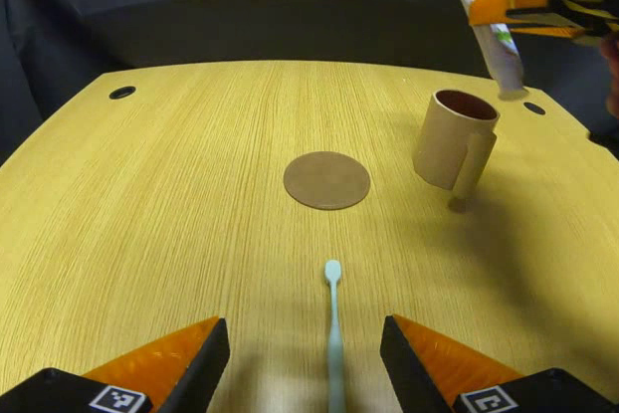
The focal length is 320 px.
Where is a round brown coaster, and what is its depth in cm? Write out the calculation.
Pixel: (326, 180)
Edge pixels: (283, 181), (370, 181)
Apparent span = 370 - 283 = 87 px
Physical span: about 9.1 cm
Distance from the camera = focal length * physical span / apparent span = 320 * 9.1 / 87 = 33.5 cm
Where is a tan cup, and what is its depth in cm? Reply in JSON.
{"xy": [456, 138], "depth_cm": 28.0}
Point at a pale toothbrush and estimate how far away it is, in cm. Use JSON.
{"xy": [334, 360], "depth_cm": 19.2}
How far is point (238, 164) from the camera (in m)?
0.34
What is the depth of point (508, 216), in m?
0.30
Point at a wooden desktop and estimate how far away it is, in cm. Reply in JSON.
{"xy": [125, 231], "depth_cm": 26.7}
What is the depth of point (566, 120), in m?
0.50
